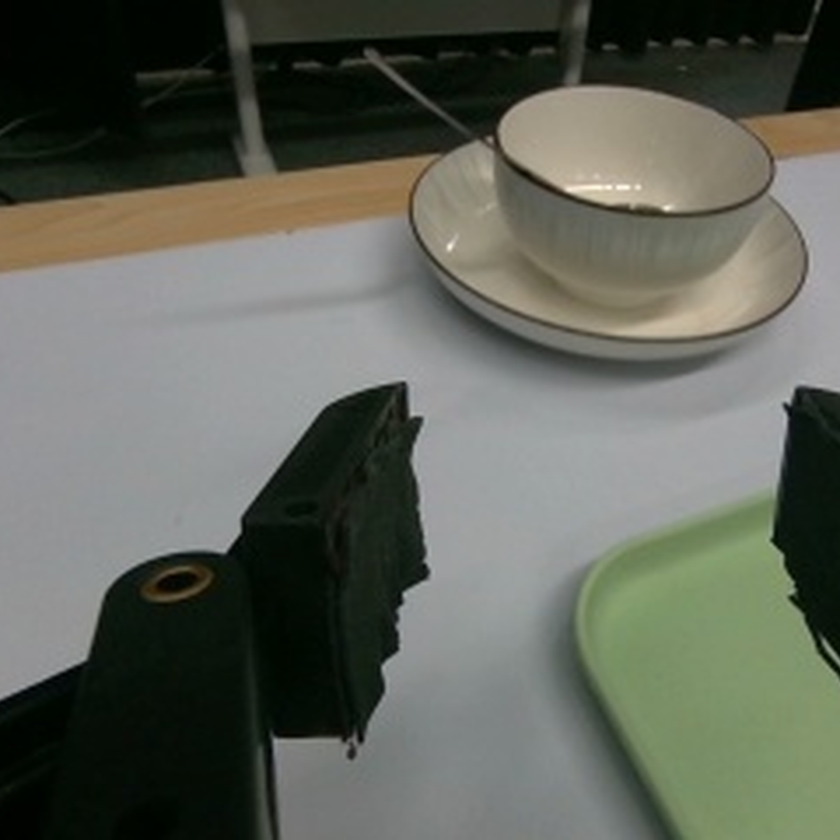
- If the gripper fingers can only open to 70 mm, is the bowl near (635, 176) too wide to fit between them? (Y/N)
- Y
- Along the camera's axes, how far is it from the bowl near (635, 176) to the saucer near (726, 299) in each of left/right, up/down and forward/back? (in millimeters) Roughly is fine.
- Right: 38 mm, down: 60 mm, back: 18 mm
